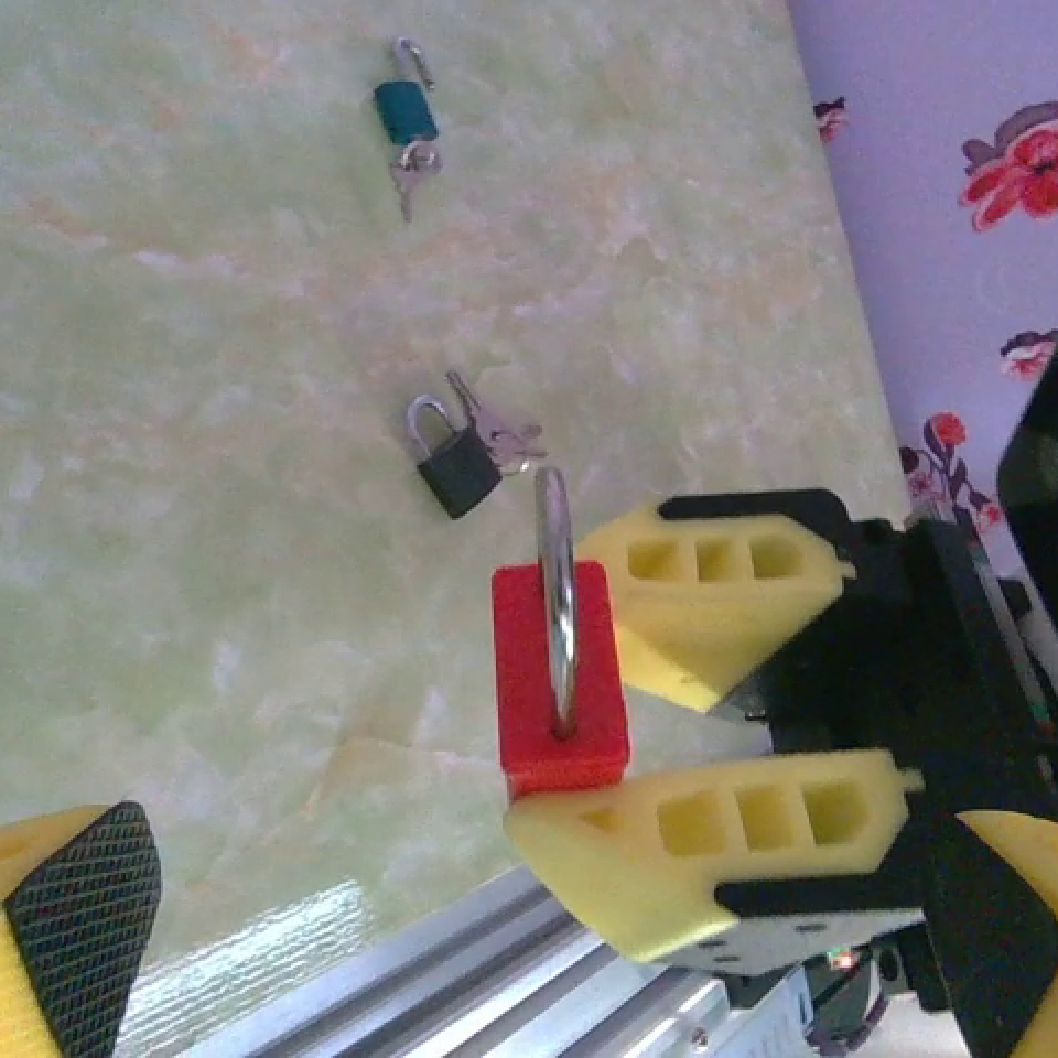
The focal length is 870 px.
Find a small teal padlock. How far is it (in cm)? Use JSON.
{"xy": [402, 100], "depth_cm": 38.5}
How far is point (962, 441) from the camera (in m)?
0.71
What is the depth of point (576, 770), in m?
0.14
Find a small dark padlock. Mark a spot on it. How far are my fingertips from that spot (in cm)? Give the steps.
Where the fingertips would meet: at (541, 799), depth: about 9.5 cm
Small dark padlock: at (459, 468), depth: about 36.6 cm
Ahead = object depth - fingertip depth = 36.6 - 9.5 = 27.1 cm
Right of the fingertips: about -3.1 cm
Down from the fingertips: about -5.5 cm
Distance = sqrt(ahead^2 + right^2 + down^2) = sqrt(27.1^2 + (-3.1)^2 + (-5.5)^2) = 27.8 cm
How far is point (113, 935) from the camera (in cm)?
9.2
